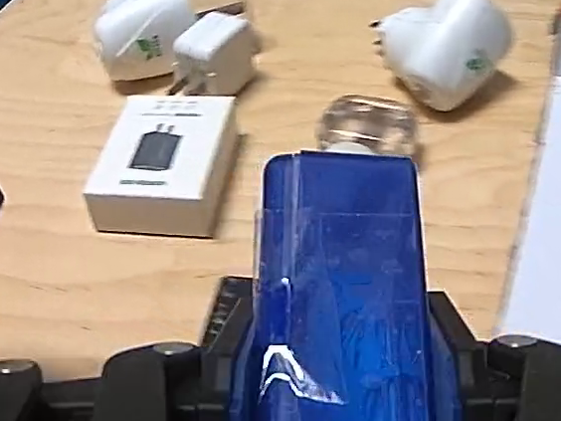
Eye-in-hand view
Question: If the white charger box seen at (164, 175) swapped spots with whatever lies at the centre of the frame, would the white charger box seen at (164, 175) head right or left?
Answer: right

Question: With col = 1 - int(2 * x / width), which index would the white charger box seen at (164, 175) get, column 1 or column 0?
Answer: column 1

